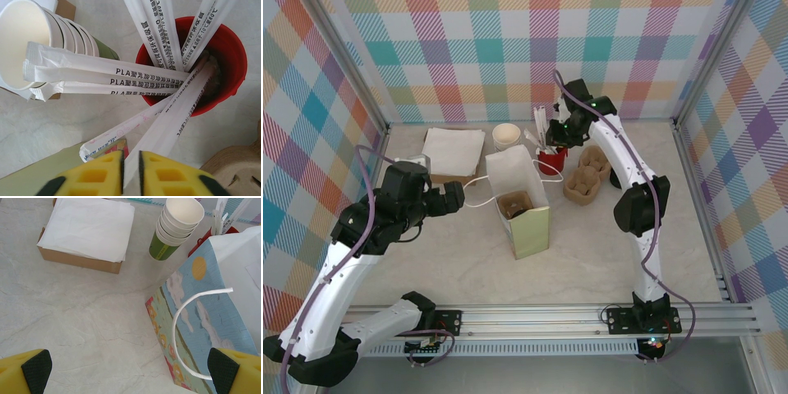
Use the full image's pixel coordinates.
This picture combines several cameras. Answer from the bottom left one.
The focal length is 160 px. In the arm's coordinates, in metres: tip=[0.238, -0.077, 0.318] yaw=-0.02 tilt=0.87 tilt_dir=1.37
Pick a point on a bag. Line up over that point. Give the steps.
Bag: at (212, 300)
Going straight down, the gripper lands at: (101, 362)
Error right in the image ≈ 0.114 m
Error up in the image ≈ 0.065 m
Image right, in the arm's axes = (cos(yaw), sin(yaw)) = (cos(-0.02), sin(-0.02)) = (1.000, -0.020)
Image up, in the arm's axes = (-sin(yaw), cos(yaw)) = (0.020, 1.000)
Move = error right × image right + error up × image up = 0.114 × (1.000, -0.020) + 0.065 × (0.020, 1.000) = (0.115, 0.063) m
Target = tip + move = (0.238, -0.077) + (0.115, 0.063) = (0.353, -0.014) m
Distance to move = √(0.115² + 0.063²) = 0.131 m
Lined up before the move (within 0.02 m)? 0.131 ≥ 0.02, so no
